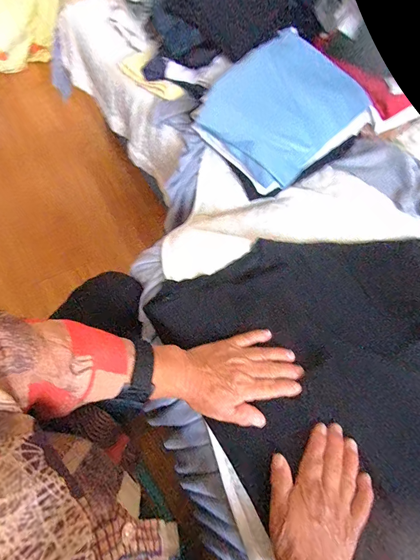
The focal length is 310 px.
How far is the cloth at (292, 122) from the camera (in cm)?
53.4
